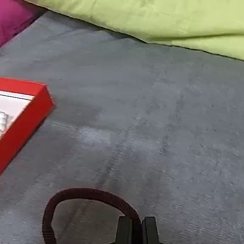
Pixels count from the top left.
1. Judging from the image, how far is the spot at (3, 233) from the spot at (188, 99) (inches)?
9.5 inches.
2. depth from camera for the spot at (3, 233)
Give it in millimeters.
192 millimeters.
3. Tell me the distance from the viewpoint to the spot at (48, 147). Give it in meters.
0.265 meters.
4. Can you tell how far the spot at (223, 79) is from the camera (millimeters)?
323 millimeters.
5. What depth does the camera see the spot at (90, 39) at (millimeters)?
435 millimeters.
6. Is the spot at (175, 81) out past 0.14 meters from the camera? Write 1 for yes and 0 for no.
1
